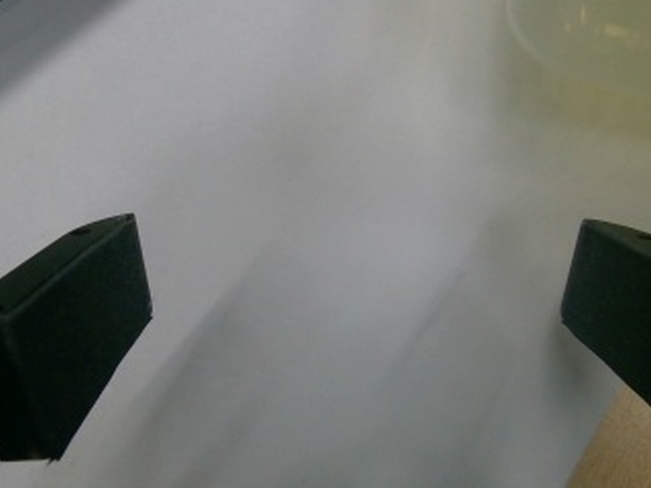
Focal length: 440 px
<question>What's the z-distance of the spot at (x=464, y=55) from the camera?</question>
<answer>About 5.9 inches</answer>
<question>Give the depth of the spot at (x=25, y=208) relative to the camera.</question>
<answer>About 5.4 inches</answer>
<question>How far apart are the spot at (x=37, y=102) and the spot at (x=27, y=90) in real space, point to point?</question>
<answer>About 0.3 inches</answer>
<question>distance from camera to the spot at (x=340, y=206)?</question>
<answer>About 5.2 inches</answer>
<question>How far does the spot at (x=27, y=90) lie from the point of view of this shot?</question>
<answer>About 6.2 inches</answer>
